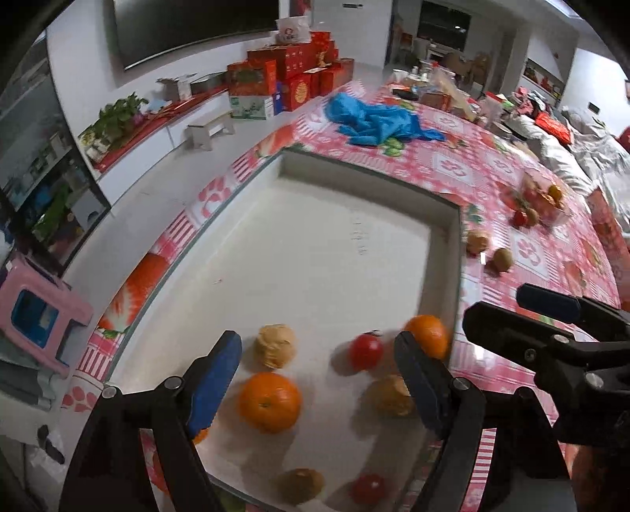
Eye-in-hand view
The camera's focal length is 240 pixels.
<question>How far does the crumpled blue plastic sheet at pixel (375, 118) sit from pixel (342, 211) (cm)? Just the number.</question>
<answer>22.5</answer>
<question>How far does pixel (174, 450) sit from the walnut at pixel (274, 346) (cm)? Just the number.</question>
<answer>10.2</answer>
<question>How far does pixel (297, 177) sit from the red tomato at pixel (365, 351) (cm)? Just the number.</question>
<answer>20.9</answer>
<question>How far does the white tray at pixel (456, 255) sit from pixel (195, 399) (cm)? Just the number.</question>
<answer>21.4</answer>
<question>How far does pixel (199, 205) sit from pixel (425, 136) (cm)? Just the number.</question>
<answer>39.3</answer>
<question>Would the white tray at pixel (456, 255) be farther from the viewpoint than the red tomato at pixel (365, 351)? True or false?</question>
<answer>true</answer>
